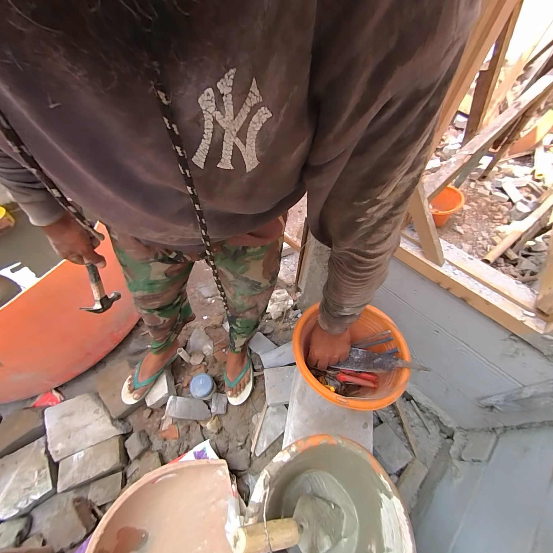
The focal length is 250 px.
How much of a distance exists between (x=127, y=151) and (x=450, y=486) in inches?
45.81

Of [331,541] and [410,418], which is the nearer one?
[331,541]

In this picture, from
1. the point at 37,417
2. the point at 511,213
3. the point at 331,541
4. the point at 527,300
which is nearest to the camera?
the point at 331,541

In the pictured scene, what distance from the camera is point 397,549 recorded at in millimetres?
381

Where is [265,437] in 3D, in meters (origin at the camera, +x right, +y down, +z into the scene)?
(-0.043, 0.649, 1.010)

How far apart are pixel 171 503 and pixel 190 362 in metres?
0.486

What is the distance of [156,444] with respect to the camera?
98.8 centimetres

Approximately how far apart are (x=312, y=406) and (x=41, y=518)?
1091mm

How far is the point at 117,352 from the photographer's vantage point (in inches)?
46.84

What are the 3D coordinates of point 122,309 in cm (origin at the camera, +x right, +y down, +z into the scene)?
(-68.5, 14.9, 111.1)

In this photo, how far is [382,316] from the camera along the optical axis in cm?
61.4

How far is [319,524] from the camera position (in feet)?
1.555

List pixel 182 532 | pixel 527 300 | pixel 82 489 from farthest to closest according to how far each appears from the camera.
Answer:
pixel 82 489 > pixel 182 532 > pixel 527 300

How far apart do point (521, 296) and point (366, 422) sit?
1.510 feet

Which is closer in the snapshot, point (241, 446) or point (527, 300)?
point (527, 300)

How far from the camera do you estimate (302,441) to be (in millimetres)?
452

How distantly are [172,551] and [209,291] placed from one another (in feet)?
3.225

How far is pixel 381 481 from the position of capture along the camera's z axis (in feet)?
1.389

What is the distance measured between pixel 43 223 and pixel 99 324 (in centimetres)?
67.5

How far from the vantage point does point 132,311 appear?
46.57 inches

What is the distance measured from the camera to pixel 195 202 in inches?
8.55

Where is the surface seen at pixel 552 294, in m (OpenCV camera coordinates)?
(0.564, 0.037, 0.511)

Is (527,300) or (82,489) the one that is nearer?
(527,300)
